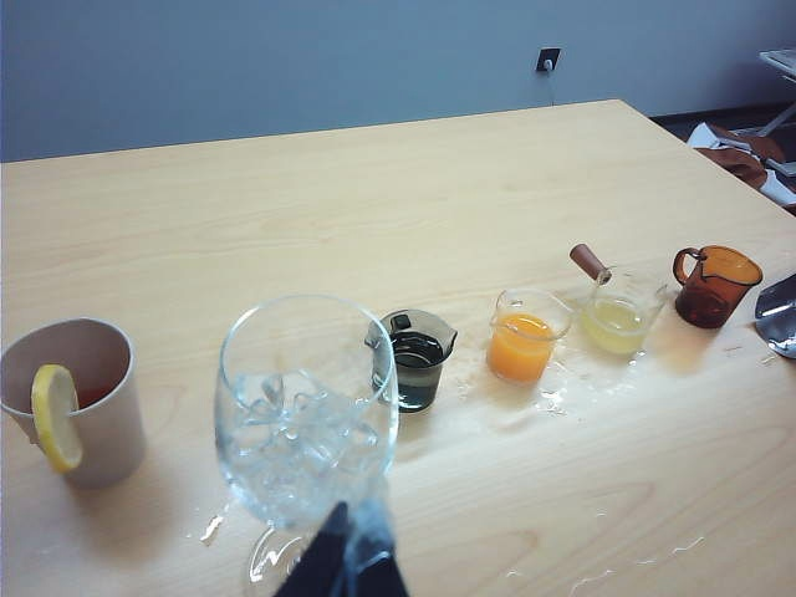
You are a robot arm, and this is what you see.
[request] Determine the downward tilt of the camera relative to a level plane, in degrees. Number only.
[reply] 42
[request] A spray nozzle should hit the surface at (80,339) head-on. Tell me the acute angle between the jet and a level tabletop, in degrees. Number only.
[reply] 15
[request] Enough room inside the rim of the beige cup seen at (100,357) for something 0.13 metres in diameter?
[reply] nope
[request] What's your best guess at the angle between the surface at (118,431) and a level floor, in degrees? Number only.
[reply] 83
